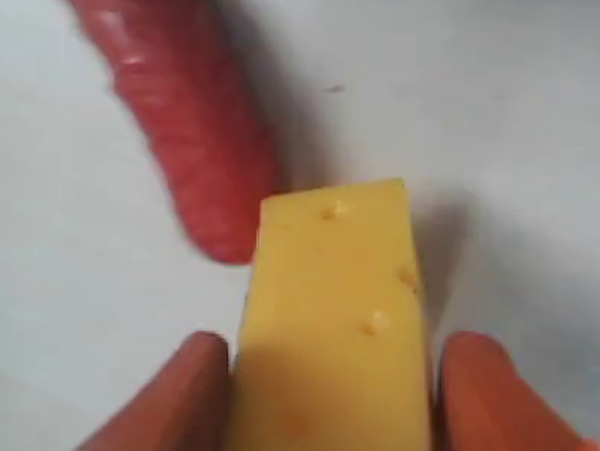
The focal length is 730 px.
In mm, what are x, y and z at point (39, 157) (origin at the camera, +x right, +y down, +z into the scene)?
(-73, -19, 210)

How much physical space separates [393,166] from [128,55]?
65 millimetres

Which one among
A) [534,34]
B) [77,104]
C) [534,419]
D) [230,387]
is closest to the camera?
[534,419]

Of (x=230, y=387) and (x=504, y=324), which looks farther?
(x=504, y=324)

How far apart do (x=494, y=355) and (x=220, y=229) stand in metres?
0.078

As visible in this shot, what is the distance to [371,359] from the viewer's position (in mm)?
109

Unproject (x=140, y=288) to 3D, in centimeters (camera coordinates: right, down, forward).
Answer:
(-4.5, 1.8, 21.2)

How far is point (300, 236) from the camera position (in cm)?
13.2

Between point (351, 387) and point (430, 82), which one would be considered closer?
point (351, 387)

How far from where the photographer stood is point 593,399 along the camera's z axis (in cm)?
17.1

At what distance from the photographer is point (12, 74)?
0.670 ft

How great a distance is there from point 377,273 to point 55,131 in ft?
0.397

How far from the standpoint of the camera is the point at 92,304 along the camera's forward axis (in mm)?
220

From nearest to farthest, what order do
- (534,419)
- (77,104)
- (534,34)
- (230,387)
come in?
1. (534,419)
2. (230,387)
3. (534,34)
4. (77,104)

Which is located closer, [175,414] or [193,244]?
[175,414]

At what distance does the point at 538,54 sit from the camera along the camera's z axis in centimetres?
15.2

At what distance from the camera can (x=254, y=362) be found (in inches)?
4.49

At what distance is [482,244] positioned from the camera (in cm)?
17.0

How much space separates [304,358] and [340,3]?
0.289 ft

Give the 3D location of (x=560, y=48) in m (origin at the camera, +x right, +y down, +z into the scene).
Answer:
(0.055, -0.037, 0.150)

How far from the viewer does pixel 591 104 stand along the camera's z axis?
0.151 metres

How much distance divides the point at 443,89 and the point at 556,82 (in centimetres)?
2.4

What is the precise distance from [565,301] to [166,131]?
9.8cm
